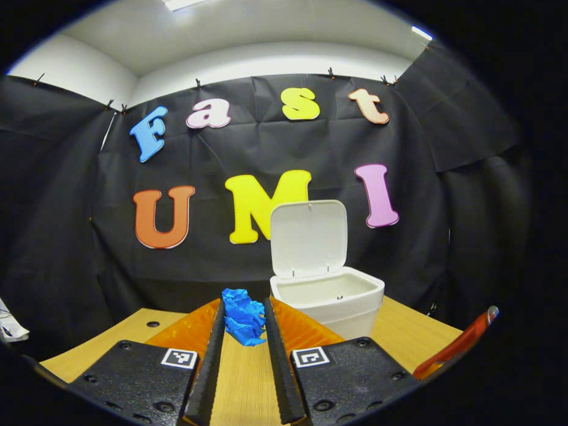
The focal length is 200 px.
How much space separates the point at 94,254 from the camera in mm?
545

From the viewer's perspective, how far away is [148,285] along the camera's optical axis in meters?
0.61

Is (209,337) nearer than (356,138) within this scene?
Yes

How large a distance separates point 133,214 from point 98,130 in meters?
0.61

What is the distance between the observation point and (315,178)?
2.522 ft

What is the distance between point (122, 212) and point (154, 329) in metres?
0.57

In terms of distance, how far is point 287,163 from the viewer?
0.76 meters

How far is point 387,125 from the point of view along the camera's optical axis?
79.4 centimetres

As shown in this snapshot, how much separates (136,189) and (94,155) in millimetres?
368

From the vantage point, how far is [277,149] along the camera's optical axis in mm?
766

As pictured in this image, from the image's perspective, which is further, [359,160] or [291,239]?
[359,160]

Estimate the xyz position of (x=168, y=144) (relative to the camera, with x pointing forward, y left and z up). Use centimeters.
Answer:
(71.9, 49.9, 36.2)

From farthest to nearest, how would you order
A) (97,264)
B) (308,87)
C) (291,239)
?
(308,87)
(97,264)
(291,239)

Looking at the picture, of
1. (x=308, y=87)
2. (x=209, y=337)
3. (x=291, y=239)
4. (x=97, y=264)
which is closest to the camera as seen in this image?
(x=209, y=337)

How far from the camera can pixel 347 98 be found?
2.766 feet

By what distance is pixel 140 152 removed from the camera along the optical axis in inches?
27.49

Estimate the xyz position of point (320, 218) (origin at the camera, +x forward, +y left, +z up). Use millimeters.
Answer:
(433, -83, -13)

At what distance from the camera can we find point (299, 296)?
16.17 inches

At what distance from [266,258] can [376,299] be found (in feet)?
1.57

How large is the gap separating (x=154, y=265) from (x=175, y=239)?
156mm

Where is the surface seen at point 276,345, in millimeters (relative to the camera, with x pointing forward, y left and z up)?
(77, 0, -74)

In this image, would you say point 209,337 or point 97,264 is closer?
point 209,337

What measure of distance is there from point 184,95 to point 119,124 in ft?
1.36
